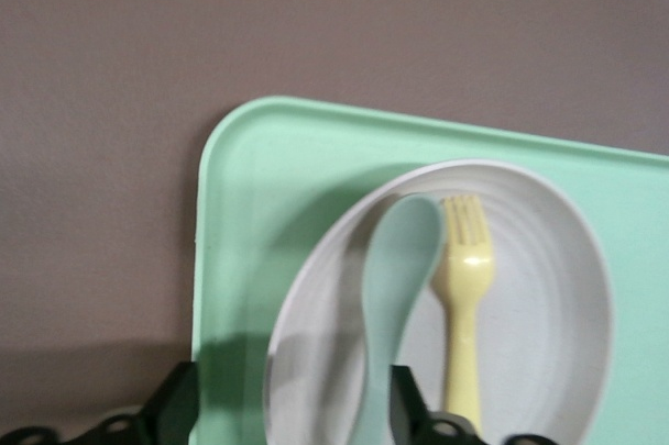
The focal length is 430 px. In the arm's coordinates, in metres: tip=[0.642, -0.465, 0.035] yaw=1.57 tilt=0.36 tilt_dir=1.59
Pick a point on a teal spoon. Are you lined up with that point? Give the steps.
Teal spoon: at (408, 237)
Where the gripper would land: (282, 382)
Gap right in the image ≈ 0.049 m
Gap up in the image ≈ 0.060 m
Image right, in the arm's axes = (cos(yaw), sin(yaw)) = (cos(1.57), sin(1.57)) = (0.001, 1.000)
Image up, in the arm's axes = (-sin(yaw), cos(yaw)) = (-1.000, 0.001)
Move = gap right × image right + gap up × image up = 0.049 × (0.001, 1.000) + 0.060 × (-1.000, 0.001) = (-0.060, 0.049) m
Target = tip + move = (0.642, -0.465) + (-0.060, 0.049) = (0.582, -0.416) m
Distance to move = √((-0.060)² + 0.049²) = 0.077 m
Lined up (within 0.02 m)? 0.077 ≥ 0.02, so no
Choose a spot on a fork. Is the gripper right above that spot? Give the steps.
Fork: at (462, 280)
Where the gripper would land: (282, 382)
Gap right in the image ≈ 0.085 m
Gap up in the image ≈ 0.037 m
Image right, in the arm's axes = (cos(yaw), sin(yaw)) = (cos(1.57), sin(1.57)) = (0.001, 1.000)
Image up, in the arm's axes = (-sin(yaw), cos(yaw)) = (-1.000, 0.001)
Move = gap right × image right + gap up × image up = 0.085 × (0.001, 1.000) + 0.037 × (-1.000, 0.001) = (-0.037, 0.085) m
Target = tip + move = (0.642, -0.465) + (-0.037, 0.085) = (0.605, -0.380) m
Distance to move = √((-0.037)² + 0.085²) = 0.093 m
Lined up (within 0.02 m)? 0.093 ≥ 0.02, so no
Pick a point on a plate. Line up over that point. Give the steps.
Plate: at (545, 311)
Where the gripper would land: (282, 382)
Gap right in the image ≈ 0.150 m
Gap up in the image ≈ 0.013 m
Image right, in the arm's axes = (cos(yaw), sin(yaw)) = (cos(1.57), sin(1.57)) = (0.001, 1.000)
Image up, in the arm's axes = (-sin(yaw), cos(yaw)) = (-1.000, 0.001)
Move = gap right × image right + gap up × image up = 0.150 × (0.001, 1.000) + 0.013 × (-1.000, 0.001) = (-0.013, 0.150) m
Target = tip + move = (0.642, -0.465) + (-0.013, 0.150) = (0.629, -0.315) m
Distance to move = √((-0.013)² + 0.150²) = 0.151 m
Lined up to begin with (within 0.02 m)? 0.151 ≥ 0.02, so no
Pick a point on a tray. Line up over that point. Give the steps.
Tray: at (288, 163)
Where the gripper would land: (282, 382)
Gap right in the image ≈ 0.009 m
Gap up in the image ≈ 0.092 m
Image right, in the arm's axes = (cos(yaw), sin(yaw)) = (cos(1.57), sin(1.57)) = (0.001, 1.000)
Image up, in the arm's axes = (-sin(yaw), cos(yaw)) = (-1.000, 0.001)
Move = gap right × image right + gap up × image up = 0.009 × (0.001, 1.000) + 0.092 × (-1.000, 0.001) = (-0.092, 0.009) m
Target = tip + move = (0.642, -0.465) + (-0.092, 0.009) = (0.550, -0.456) m
Distance to move = √((-0.092)² + 0.009²) = 0.092 m
Lined up to begin with (within 0.02 m)? 0.092 ≥ 0.02, so no
